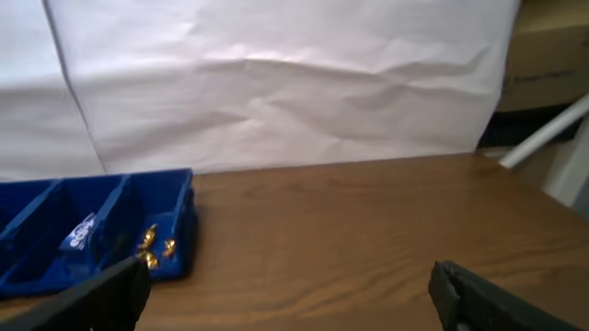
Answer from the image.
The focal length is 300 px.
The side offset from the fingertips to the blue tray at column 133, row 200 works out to 25 centimeters to the left.
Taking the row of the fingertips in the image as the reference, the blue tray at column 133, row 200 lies above it.
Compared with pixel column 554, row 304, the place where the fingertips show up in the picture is higher.
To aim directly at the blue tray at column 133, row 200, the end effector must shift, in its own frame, down.
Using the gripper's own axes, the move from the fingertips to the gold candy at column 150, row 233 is 22 centimeters to the left, 22 centimeters down and 27 centimeters forward.
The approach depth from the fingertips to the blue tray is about 30 centimeters.
